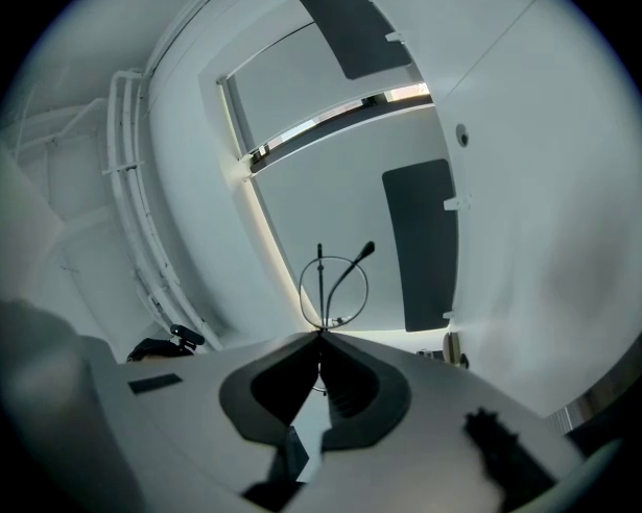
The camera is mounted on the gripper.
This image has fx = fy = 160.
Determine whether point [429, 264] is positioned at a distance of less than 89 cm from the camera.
yep
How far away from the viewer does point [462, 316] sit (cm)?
The camera is 52 cm from point [462, 316].
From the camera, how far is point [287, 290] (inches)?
43 in or so.
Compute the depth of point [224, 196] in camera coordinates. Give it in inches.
Its depth is about 32 in.
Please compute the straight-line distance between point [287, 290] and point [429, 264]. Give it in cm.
Just about 87 cm.
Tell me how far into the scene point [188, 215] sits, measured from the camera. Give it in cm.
Depth: 104 cm.
